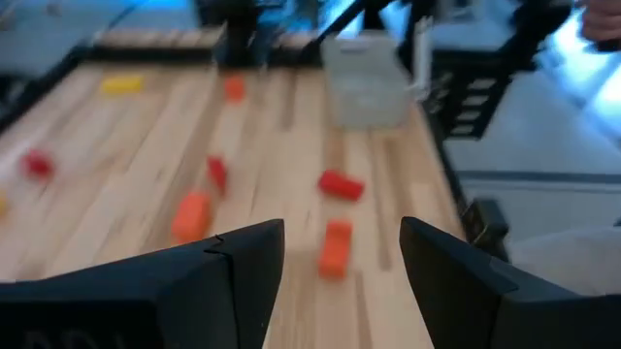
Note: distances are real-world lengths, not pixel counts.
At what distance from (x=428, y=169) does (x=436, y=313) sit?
1.436 feet

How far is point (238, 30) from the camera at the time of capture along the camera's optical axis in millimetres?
643

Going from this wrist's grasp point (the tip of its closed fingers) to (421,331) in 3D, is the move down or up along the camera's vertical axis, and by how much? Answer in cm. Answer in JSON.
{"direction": "down", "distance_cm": 14.2}

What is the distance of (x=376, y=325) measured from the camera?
1.088ft

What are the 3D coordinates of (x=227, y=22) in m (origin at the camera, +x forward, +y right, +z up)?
(0.628, -0.173, 0.311)

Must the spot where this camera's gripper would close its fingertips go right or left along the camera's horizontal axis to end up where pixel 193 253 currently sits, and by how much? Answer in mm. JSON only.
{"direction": "left", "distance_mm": 35}

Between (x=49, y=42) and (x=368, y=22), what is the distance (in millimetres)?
3080

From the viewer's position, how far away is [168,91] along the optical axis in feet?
2.067

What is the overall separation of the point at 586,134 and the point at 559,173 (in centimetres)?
51.2

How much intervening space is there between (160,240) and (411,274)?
379 millimetres

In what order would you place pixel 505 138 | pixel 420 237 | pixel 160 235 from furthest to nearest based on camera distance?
pixel 505 138 > pixel 160 235 > pixel 420 237

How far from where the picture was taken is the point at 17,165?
482mm

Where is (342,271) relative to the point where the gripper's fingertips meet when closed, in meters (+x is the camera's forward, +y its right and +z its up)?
(0.240, 0.021, -0.086)

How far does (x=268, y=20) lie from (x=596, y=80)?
2961mm

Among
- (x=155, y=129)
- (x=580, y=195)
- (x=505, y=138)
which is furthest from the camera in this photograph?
(x=505, y=138)

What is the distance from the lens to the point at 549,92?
2.349m

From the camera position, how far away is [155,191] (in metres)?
0.451

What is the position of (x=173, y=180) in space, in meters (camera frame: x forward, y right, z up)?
(0.467, -0.209, -0.005)

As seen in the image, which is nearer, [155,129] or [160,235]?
[160,235]

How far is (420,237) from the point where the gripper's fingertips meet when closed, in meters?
0.030

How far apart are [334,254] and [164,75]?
1.834ft

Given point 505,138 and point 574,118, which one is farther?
point 574,118

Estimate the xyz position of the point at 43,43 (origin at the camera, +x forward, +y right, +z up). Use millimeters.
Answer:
(2552, -2218, 1102)

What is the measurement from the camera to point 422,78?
610 millimetres

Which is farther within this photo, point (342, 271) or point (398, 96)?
point (398, 96)

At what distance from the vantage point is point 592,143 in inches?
76.28

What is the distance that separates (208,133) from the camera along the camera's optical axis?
543mm
